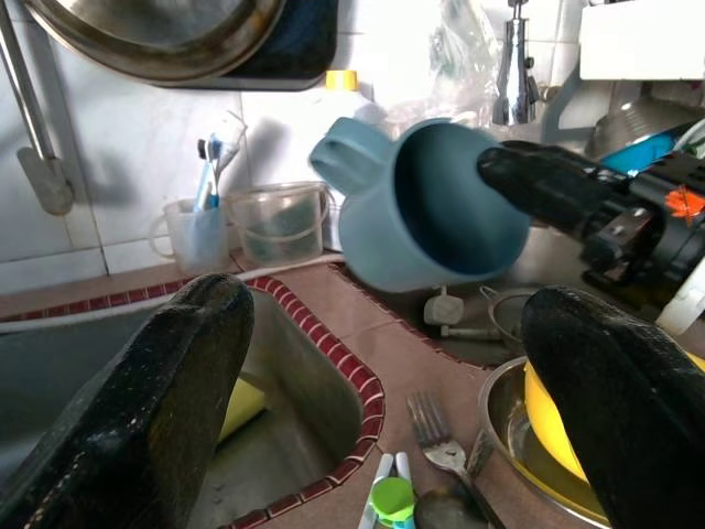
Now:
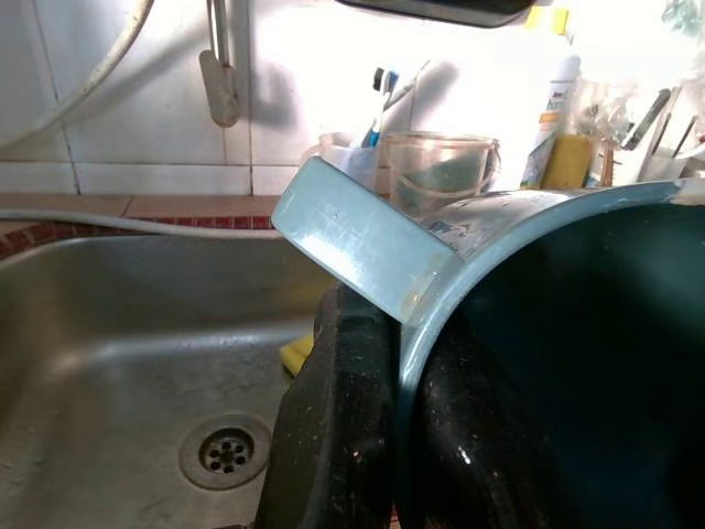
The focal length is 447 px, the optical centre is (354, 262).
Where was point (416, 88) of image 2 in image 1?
[247, 150]
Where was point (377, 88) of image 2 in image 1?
[203, 157]
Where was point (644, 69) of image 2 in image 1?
[430, 108]
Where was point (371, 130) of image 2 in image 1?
[210, 194]
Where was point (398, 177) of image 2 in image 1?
[244, 232]
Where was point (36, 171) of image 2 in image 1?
out of view
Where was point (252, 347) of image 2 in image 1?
hidden
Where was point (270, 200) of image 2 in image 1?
[130, 274]
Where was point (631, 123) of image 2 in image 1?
hidden
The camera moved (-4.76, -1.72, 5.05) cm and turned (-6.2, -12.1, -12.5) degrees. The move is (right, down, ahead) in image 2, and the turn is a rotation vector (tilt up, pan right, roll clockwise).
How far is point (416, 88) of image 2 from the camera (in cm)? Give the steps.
Same point in image 1: (247, 150)
Lens distortion: small
With the camera's turn undone = (247, 150) rotated by (6.2, 12.1, 12.5) degrees = (373, 89)
Parallax in x = 373 − 416 = -43 px
Pixels from centre = 373 − 354 = 19 px
Depth = (focal length × move right − pixels from centre × move ahead) ÷ parallax = (447 × (-4.76) − 19 × 5.05) ÷ (-43) = (-2127.72 − 95.95) ÷ (-43) = -2223.67 ÷ (-43) = 51.7 cm
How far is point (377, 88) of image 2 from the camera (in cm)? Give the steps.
Same point in image 1: (203, 157)
Lens distortion: small
With the camera's turn undone = (203, 157) rotated by (6.2, 12.1, 12.5) degrees = (329, 90)
Parallax in x = 329 − 377 = -48 px
Pixels from centre = 329 − 354 = -25 px
Depth = (focal length × move right − pixels from centre × move ahead) ÷ parallax = (447 × (-4.76) − (-25) × 5.05) ÷ (-48) = (-2127.72 − (-126.25)) ÷ (-48) = -2001.47 ÷ (-48) = 41.7 cm
